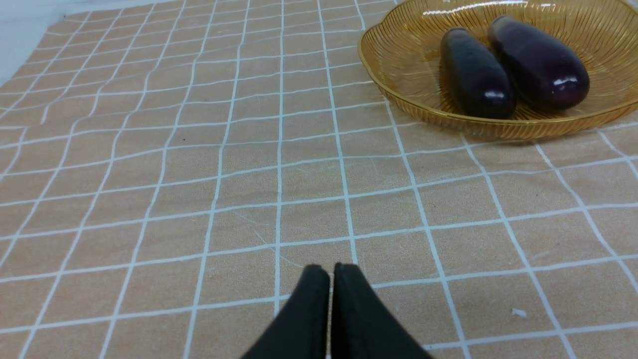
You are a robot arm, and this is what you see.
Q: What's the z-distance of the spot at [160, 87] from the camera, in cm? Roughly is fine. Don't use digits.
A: forty-eight centimetres
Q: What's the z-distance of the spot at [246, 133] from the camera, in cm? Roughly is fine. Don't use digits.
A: thirty-nine centimetres
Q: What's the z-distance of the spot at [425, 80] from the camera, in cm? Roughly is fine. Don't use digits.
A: forty-two centimetres
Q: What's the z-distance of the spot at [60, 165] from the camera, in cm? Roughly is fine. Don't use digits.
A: thirty-nine centimetres
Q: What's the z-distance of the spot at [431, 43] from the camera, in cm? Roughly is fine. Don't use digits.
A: forty-six centimetres
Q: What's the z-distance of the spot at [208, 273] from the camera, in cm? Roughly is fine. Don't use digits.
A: twenty-eight centimetres
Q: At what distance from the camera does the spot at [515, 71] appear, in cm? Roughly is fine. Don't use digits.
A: thirty-seven centimetres
